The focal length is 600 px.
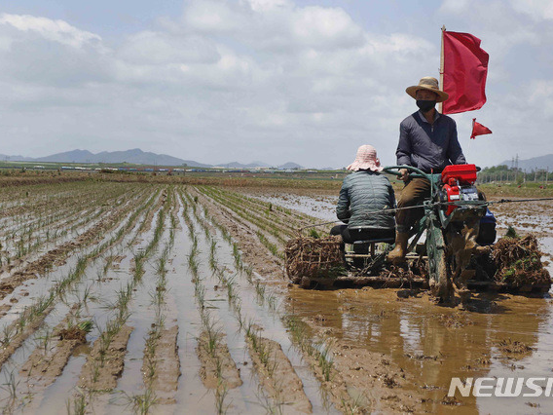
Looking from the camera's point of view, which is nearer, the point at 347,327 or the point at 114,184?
the point at 347,327

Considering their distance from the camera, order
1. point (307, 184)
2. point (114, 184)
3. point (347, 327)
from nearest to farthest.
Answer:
1. point (347, 327)
2. point (114, 184)
3. point (307, 184)

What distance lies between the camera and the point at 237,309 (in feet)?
18.8

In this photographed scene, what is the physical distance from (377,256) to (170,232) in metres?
6.13

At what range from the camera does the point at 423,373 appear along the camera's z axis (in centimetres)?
393

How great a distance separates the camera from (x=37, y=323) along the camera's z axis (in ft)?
16.0

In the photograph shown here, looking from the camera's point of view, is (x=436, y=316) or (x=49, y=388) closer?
(x=49, y=388)

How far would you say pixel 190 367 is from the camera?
13.0 ft

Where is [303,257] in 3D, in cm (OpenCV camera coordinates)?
(30, 57, 678)

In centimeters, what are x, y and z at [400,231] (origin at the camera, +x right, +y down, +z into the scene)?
(133, 26, 641)

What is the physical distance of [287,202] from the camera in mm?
29559

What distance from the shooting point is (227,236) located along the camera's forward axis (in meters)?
11.8

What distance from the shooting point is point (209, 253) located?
9.51 metres

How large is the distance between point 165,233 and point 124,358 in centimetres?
825

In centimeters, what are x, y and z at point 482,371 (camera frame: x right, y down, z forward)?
(137, 109, 397)

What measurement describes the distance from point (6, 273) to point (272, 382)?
4.76m

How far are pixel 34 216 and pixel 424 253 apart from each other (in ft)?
36.4

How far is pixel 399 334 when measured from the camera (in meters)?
4.92

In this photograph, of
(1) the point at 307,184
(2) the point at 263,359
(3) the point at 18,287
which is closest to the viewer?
(2) the point at 263,359

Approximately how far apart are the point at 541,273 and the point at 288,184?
50145mm

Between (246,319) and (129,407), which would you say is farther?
(246,319)

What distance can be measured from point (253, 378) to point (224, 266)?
4494 mm

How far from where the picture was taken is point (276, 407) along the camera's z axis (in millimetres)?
3315
